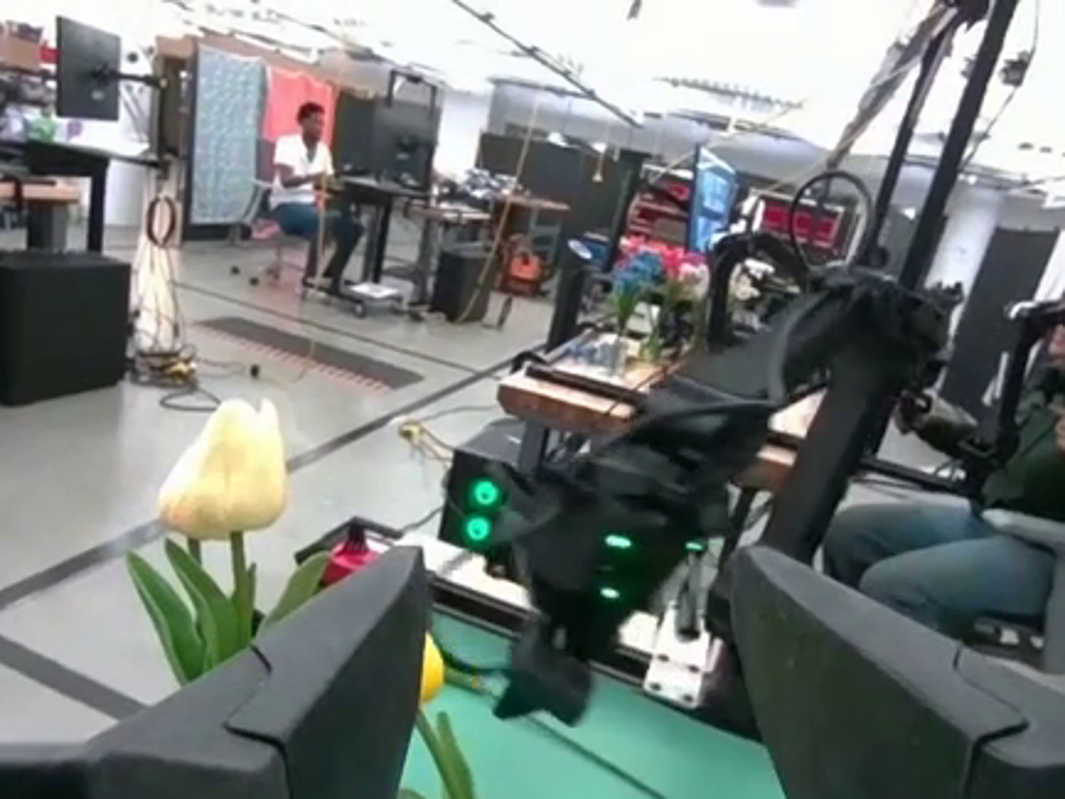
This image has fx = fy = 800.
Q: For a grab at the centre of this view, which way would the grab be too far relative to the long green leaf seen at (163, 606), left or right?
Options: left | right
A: right
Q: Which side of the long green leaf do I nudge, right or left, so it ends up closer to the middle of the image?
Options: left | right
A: left
